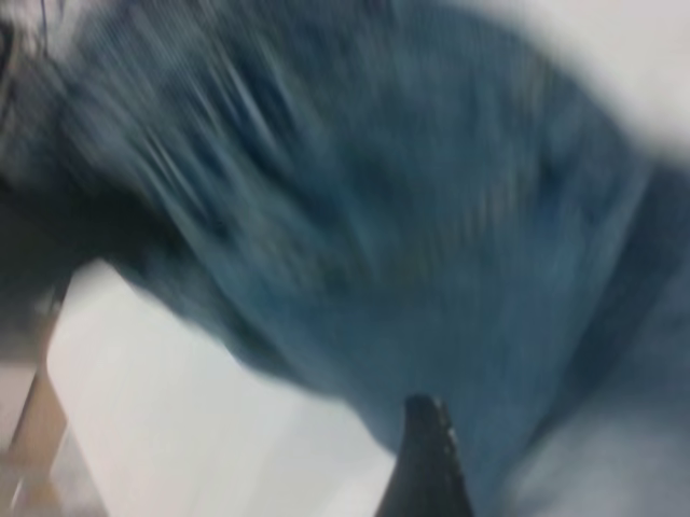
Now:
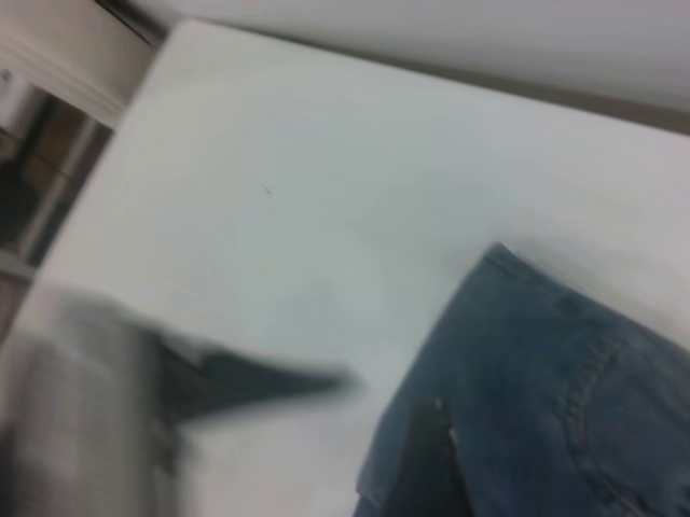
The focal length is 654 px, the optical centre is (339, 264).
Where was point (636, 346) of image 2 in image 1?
out of view
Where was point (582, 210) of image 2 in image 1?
out of view
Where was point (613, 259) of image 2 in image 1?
out of view
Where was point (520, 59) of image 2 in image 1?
out of view
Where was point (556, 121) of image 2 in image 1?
out of view
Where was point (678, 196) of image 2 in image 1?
out of view
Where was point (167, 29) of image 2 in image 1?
out of view
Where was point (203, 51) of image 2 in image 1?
out of view
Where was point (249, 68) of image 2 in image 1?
out of view
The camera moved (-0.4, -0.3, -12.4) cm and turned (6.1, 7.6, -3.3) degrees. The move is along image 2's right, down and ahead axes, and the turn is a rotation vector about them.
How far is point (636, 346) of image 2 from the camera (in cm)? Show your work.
Same point in image 1: out of view, so can't triangulate
Depth ~ 37.9 cm
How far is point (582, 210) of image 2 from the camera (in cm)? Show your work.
Same point in image 1: out of view, so can't triangulate
Depth ~ 44.4 cm
